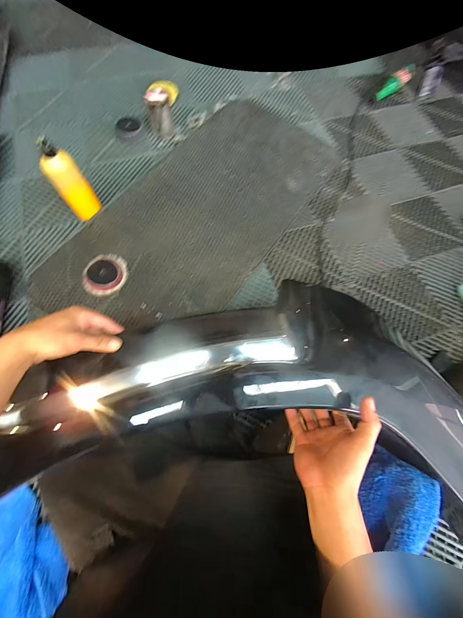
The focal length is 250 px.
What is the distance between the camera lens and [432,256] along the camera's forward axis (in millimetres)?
694

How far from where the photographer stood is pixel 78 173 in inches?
23.09

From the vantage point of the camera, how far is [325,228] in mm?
722

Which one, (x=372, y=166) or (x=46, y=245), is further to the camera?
(x=372, y=166)

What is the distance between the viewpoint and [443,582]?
63.4cm

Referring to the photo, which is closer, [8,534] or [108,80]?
[8,534]

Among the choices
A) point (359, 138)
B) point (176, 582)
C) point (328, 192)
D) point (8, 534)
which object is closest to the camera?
point (176, 582)

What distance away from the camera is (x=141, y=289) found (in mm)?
620

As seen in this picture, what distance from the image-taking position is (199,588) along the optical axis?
0.310 metres

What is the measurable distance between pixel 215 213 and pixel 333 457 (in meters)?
0.624

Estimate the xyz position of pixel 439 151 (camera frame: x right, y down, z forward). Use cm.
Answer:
(69.3, -52.4, 83.4)

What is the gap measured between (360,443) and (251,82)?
3.765ft

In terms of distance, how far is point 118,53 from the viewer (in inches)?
37.02

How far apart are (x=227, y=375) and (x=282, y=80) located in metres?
1.105

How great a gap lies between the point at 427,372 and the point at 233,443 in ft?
1.144

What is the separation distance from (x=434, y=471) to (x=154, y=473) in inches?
16.04

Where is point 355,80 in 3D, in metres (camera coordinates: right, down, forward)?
(0.467, -0.859, 0.939)

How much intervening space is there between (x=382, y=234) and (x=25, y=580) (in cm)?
106.8

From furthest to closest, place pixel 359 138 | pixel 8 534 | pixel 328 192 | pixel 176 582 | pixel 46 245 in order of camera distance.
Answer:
pixel 359 138 > pixel 328 192 > pixel 46 245 > pixel 8 534 > pixel 176 582

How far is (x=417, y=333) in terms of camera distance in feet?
2.040

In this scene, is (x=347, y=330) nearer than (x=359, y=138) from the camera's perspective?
Yes

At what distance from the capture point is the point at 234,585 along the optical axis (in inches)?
12.32

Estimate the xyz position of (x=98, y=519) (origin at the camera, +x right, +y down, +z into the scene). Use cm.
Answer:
(-19.4, 30.7, 36.5)
